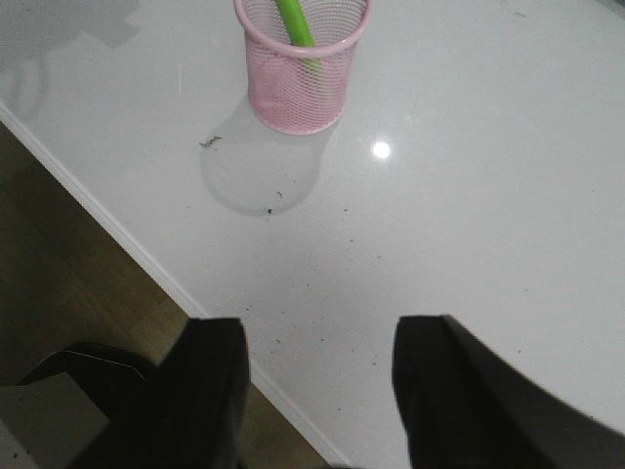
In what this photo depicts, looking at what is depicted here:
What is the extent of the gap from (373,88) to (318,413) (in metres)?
0.259

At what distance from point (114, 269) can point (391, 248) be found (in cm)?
92.6

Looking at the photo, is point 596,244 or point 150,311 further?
point 150,311

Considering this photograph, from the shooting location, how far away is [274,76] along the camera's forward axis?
0.325 m

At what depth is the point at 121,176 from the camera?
0.361m

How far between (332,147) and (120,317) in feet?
2.881

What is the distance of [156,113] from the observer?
0.383m

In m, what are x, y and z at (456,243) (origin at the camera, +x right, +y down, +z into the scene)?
(0.110, 0.015, 0.359)

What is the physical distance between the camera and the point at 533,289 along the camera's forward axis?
0.350m

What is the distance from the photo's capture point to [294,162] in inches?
14.78

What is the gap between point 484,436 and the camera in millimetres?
76

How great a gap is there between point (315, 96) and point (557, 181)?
204 mm

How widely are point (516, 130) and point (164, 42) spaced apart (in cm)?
30.3

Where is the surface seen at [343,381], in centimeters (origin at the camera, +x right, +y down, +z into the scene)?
(2.2, 10.4, 31.7)

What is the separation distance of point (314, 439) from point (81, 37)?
36.3cm

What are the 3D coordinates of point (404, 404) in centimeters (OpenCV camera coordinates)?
(2.0, 3.8, 10.3)

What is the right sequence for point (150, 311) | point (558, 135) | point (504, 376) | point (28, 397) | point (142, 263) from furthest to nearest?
point (150, 311), point (28, 397), point (558, 135), point (142, 263), point (504, 376)

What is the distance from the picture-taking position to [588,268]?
1.177ft

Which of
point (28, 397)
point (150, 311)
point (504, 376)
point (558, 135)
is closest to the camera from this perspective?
point (504, 376)

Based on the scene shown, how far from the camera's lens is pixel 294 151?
379 mm

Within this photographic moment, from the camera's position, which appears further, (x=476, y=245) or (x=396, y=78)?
(x=396, y=78)

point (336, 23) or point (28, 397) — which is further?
point (28, 397)

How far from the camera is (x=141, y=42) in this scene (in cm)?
40.8
